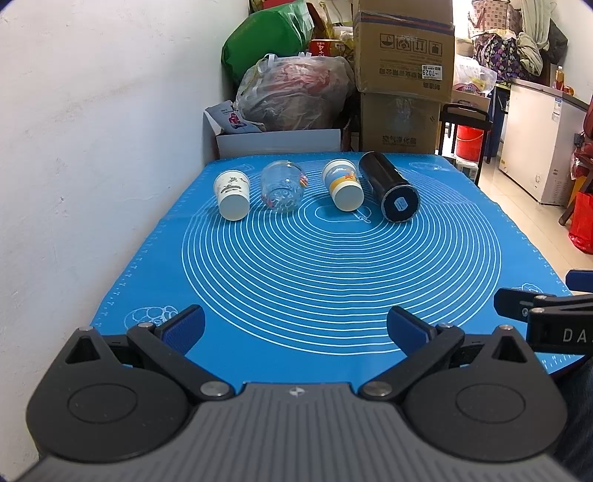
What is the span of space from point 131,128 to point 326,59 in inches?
24.71

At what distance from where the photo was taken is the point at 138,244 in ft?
1.411

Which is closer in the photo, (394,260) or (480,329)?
(480,329)

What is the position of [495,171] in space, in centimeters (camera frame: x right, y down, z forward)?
(166.0, -58.5, 185.5)

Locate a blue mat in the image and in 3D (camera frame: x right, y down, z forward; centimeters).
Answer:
(334, 267), at (4.5, 3.4, 35.0)

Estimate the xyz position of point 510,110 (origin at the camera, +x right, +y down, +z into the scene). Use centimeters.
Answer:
(171.9, -106.0, 155.7)

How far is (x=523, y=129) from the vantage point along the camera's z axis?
1.459 meters

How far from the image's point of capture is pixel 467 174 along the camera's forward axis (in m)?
0.808

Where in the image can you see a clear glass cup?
[282, 185]

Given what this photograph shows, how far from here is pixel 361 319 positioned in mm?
279

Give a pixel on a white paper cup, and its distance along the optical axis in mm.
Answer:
(232, 194), 428 mm

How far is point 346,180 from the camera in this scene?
0.442 meters

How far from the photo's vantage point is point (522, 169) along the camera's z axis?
1554 mm

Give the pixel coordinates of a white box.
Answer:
(278, 143)

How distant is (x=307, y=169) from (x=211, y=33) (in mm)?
575

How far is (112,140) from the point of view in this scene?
13.66 inches

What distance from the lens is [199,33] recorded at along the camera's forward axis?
1.918 feet

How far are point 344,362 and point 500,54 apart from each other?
2545 mm

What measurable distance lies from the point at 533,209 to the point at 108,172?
83.69 inches

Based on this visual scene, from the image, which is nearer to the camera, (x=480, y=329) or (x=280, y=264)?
(x=480, y=329)

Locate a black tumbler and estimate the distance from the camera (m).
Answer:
[389, 187], 0.400 m

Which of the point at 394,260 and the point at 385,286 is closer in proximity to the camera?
the point at 385,286

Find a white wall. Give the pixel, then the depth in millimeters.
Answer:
(93,167), 311 millimeters
